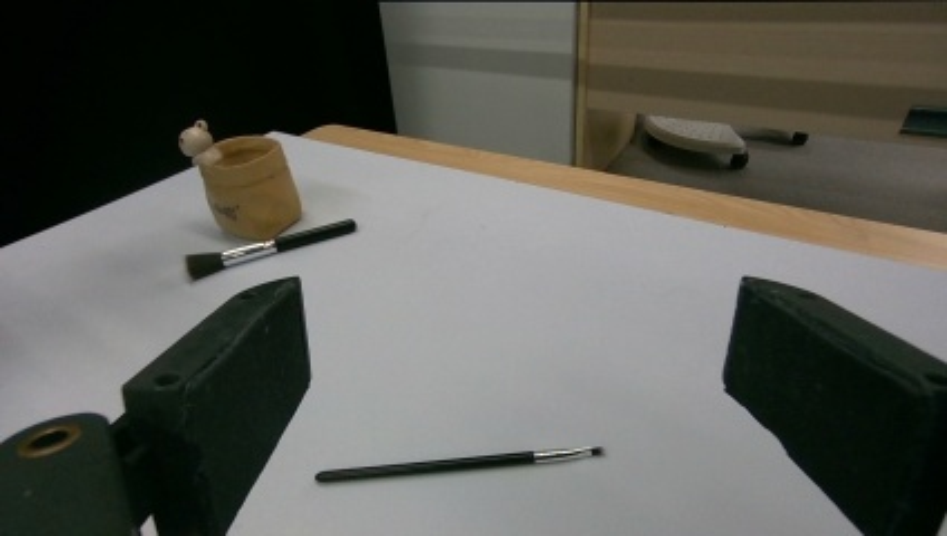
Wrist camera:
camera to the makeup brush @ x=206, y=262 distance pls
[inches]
Approximately 16.1in
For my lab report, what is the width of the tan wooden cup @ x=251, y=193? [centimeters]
Approximately 7.6cm
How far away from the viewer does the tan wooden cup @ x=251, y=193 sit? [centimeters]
Approximately 42.4cm
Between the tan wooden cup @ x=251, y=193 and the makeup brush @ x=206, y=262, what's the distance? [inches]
Approximately 2.8in
